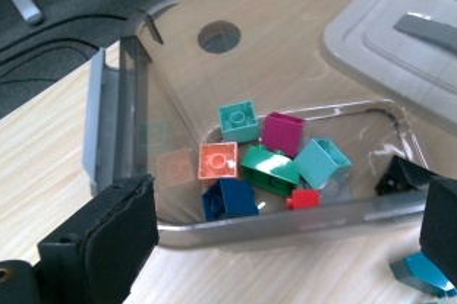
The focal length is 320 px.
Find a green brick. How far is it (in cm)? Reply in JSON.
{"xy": [270, 165], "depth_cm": 25.2}
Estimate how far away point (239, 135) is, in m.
0.274
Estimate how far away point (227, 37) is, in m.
0.356
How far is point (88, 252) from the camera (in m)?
0.062
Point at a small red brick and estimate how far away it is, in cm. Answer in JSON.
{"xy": [303, 199], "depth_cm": 23.6}
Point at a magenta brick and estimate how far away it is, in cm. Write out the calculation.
Pixel: (283, 133)
Edges: (262, 129), (300, 138)
Apparent size = √((300 − 262)² + (138 − 129)²) = 39 px
Actual size ≈ 3.3 cm
Depth = focal length × actual size / apparent size = 320 × 3.3 / 39 = 27.1 cm
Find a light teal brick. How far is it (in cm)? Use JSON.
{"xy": [322, 162], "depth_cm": 24.5}
